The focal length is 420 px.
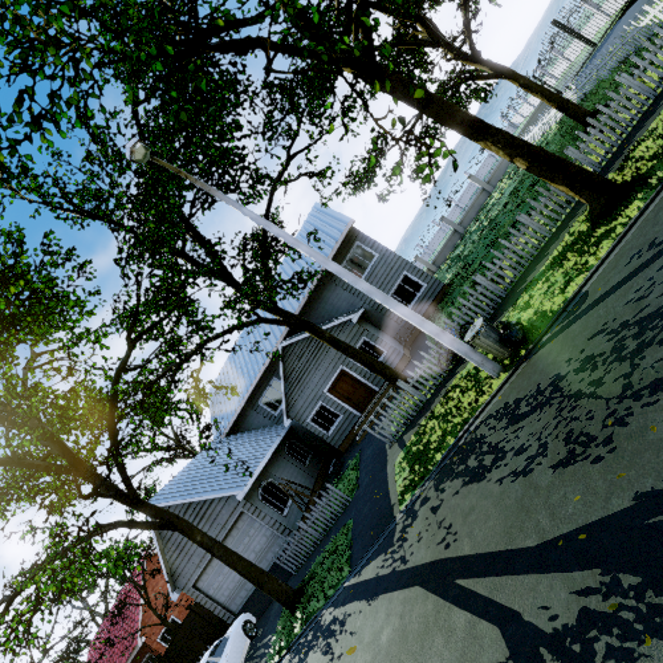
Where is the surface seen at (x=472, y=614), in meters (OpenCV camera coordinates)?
(1.87, 3.78, 5.48)

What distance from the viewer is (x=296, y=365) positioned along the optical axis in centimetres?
2152

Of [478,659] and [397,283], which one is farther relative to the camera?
[397,283]

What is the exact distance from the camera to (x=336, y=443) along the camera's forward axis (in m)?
21.8

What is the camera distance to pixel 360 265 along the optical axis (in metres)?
23.5

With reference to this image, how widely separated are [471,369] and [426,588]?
6273 mm

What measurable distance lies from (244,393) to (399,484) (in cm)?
1529

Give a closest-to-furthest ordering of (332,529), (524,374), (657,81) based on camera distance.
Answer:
1. (524,374)
2. (657,81)
3. (332,529)

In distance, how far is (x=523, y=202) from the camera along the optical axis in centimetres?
1932

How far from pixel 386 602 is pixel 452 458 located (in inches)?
130

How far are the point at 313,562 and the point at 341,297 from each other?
1386 centimetres

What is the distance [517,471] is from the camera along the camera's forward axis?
6753 mm

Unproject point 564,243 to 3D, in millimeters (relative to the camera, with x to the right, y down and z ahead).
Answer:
(5756, -2140, 11273)

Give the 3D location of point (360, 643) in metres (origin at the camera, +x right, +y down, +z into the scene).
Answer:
(0.54, 6.00, 7.70)

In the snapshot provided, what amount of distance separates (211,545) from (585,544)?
1136 cm

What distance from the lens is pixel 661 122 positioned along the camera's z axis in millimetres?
10588

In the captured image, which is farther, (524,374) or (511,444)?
(524,374)

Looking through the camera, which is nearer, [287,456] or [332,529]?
[332,529]

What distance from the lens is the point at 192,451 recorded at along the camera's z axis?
3364 cm

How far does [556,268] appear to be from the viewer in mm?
10857

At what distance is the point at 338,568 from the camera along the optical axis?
1135 centimetres

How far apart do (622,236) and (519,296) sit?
3.33 meters

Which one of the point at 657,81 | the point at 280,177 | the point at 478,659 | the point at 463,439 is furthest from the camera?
the point at 280,177
